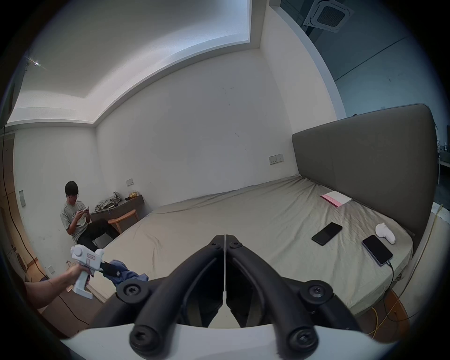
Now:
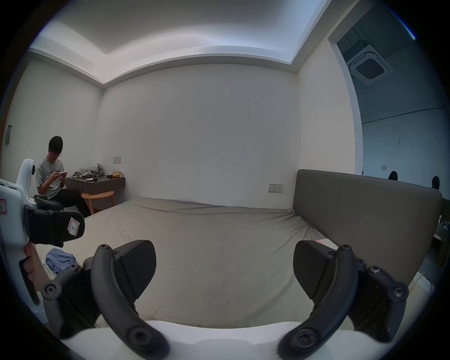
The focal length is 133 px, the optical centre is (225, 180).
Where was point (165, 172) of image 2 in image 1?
[174, 177]
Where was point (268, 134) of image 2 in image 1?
[253, 113]
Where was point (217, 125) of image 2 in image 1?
[204, 121]
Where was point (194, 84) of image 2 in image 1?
[171, 93]
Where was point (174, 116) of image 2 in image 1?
[165, 127]
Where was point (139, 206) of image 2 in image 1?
[160, 214]
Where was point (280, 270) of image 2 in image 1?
[286, 228]
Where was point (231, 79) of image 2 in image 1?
[202, 76]
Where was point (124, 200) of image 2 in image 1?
[146, 213]
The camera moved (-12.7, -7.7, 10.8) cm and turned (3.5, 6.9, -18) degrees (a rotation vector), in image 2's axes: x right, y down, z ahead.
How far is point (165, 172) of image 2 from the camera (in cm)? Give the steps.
Match in image 1: (174, 177)
Lens distortion: small
Without the rotation = (174, 177) rotated by (-3.5, -6.9, 18) degrees = (158, 166)
Shift in x = 158 - 165 = -7 px, too small to triangulate
Depth by eye ~ 150.9 cm
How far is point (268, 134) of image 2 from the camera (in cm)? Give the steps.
Match in image 1: (253, 113)
Lens distortion: too large to triangulate
Depth by eye ~ 140.9 cm
